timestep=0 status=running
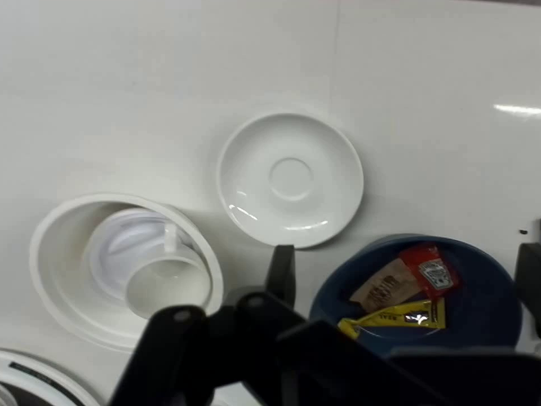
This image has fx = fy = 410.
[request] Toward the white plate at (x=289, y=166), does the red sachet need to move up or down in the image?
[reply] Up
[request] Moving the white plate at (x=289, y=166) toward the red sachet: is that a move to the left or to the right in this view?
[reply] Right
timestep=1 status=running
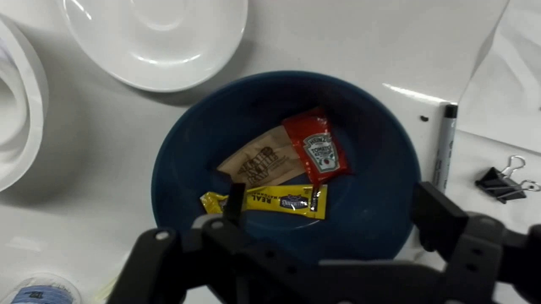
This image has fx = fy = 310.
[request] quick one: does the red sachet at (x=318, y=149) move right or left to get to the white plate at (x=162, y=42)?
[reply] Left
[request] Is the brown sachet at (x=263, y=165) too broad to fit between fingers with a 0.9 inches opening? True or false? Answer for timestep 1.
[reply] True
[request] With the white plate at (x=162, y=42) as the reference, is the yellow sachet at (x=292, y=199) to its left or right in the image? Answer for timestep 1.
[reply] Right
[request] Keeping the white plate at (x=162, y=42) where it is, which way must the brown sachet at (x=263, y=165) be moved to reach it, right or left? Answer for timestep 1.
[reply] Left
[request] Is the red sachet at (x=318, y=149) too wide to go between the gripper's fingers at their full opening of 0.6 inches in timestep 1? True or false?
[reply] True
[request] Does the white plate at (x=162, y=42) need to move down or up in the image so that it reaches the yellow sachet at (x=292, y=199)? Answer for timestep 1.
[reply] Down
